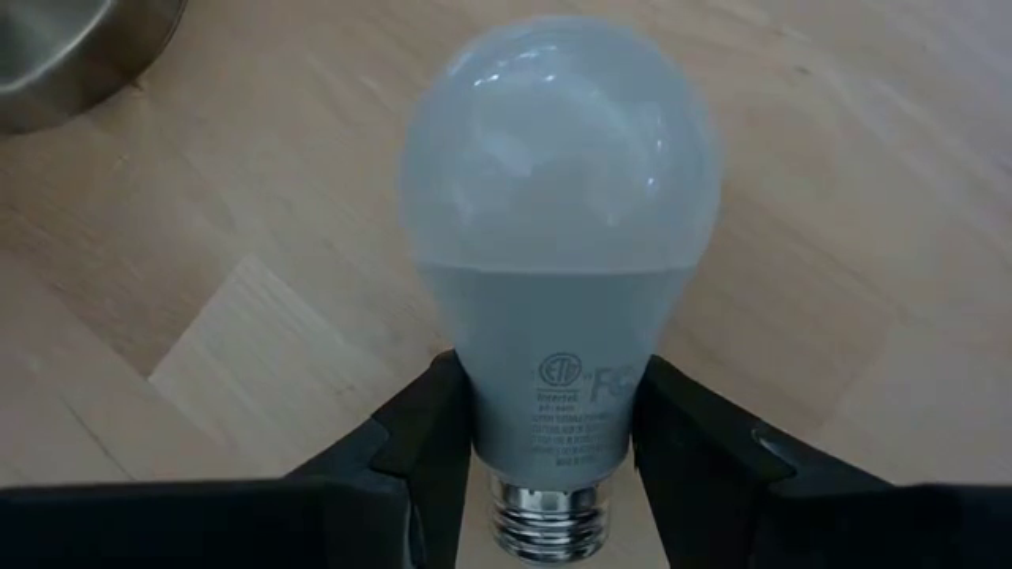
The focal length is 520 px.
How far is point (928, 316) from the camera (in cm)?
11.5
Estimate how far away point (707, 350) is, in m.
0.12
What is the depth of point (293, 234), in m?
0.13
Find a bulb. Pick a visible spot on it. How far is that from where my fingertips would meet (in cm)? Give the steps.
Where the fingertips would meet: at (560, 376), depth ≈ 10.9 cm
Bulb: at (560, 168), depth ≈ 6.8 cm
Forward = object depth - fingertip depth = 6.8 - 10.9 = -4.1 cm
Right of the fingertips ≈ -0.4 cm
Down from the fingertips ≈ -3.4 cm
Distance = √(forward² + right² + down²) = √((-4.1)² + (-0.4)² + (-3.4)²) = 5.3 cm
